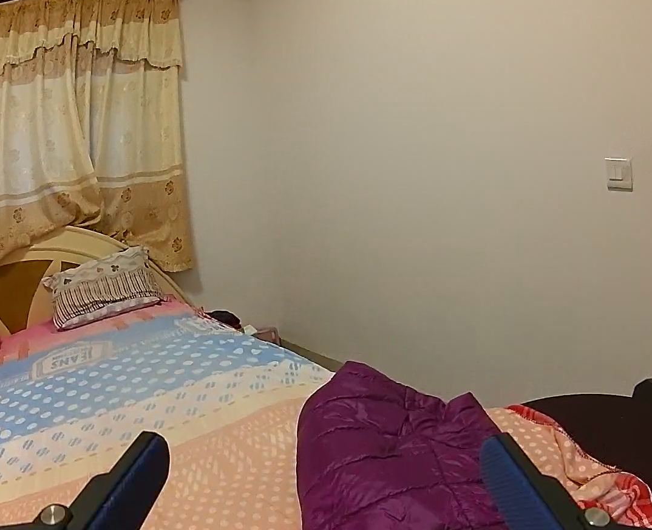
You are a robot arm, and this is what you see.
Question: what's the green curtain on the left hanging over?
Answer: the curtain is cream and tan, not green; it hangs over the window area

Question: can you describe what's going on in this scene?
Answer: it's a bedroom with a bed covered in colourful patterned bedding, and a puffy piece of fabric is lying near the front. there's a curtained window on the left and a mostly bare wall on the right. two gripper fingers poke in at the bottom.

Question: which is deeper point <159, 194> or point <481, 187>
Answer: Point <159, 194>.

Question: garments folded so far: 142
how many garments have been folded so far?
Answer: 142 garments

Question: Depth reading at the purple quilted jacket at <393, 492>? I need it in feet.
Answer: 0.9 feet.

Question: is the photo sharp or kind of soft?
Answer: it's a bit soft and grainy, but everything main is still easy to make out.

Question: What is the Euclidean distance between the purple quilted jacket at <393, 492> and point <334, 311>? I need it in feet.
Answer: 5.9 feet.

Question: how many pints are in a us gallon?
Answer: 8 pints

